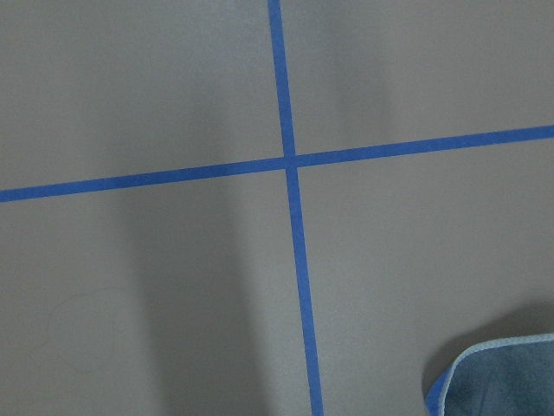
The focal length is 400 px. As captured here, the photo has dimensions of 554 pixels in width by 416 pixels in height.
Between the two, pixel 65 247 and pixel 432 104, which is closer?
pixel 432 104

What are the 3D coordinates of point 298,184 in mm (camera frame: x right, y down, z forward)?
(17, -19, 332)

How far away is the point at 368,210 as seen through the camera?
0.330 metres

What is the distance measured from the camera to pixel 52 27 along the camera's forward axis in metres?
0.333

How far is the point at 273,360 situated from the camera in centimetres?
34.1

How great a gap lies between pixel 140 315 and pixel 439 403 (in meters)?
0.251

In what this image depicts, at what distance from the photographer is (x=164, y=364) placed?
34.6 centimetres

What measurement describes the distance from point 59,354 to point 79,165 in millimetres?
165

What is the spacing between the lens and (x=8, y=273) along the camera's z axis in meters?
0.348

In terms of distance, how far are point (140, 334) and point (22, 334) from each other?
0.106m

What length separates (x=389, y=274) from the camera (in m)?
0.333

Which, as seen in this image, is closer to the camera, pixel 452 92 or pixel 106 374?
pixel 452 92

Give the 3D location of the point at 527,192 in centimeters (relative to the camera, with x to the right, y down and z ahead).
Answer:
(20.2, -1.1, 32.4)

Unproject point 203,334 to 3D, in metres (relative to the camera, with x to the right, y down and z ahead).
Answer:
(-0.063, 0.110, 0.343)

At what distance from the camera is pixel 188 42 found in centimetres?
32.9

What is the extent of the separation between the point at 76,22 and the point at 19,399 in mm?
330

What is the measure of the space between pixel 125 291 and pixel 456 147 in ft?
0.988

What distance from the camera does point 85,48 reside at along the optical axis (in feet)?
1.093

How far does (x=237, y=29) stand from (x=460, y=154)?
8.18 inches

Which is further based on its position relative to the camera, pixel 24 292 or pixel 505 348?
pixel 24 292

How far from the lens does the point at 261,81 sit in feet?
1.076
